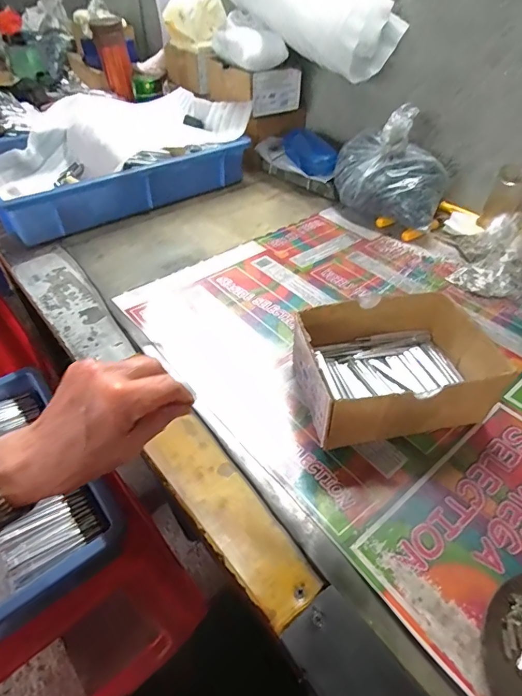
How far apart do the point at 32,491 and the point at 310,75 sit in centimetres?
82.2

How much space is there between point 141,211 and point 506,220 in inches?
21.20

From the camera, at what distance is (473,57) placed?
56.0 cm

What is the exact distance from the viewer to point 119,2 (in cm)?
100.4

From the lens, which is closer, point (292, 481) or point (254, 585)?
point (254, 585)

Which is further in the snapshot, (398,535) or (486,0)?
(486,0)

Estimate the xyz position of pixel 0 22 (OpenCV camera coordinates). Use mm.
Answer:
(-963, -1206, 1504)

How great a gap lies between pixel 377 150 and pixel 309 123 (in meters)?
0.253

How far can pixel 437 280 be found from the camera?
1.796 feet

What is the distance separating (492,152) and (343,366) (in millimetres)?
461

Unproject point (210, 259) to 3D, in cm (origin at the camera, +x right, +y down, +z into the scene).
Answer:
(-7.3, -12.8, 58.4)

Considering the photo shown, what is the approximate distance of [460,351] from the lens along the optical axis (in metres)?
0.399

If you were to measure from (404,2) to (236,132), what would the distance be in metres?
0.312

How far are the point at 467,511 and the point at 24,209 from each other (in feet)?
2.084

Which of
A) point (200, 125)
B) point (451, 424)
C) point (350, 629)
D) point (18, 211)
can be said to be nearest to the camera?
point (350, 629)

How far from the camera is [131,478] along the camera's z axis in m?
0.974

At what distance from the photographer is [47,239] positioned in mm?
615

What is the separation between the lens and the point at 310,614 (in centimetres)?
26.7

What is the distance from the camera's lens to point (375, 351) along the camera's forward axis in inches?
16.84

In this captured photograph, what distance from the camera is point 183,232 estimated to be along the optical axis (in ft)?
2.075

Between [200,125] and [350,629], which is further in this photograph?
[200,125]

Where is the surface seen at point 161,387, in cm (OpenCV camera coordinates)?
(-6.6, 2.7, 27.2)

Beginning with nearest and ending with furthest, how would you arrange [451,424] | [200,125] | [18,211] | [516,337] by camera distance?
[451,424]
[516,337]
[18,211]
[200,125]
